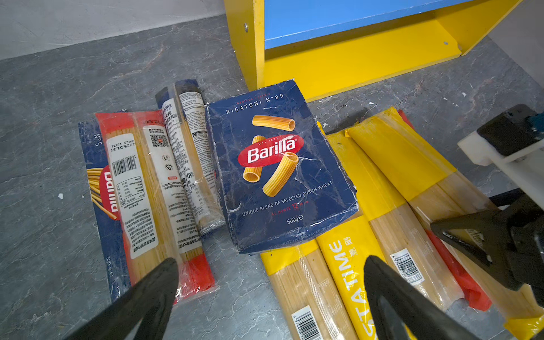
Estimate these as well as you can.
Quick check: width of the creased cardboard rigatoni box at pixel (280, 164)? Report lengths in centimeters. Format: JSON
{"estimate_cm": 14.4}
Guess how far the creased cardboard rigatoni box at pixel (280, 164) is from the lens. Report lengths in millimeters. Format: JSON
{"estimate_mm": 240}
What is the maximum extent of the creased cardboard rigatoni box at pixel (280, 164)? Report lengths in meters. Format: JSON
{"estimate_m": 0.204}
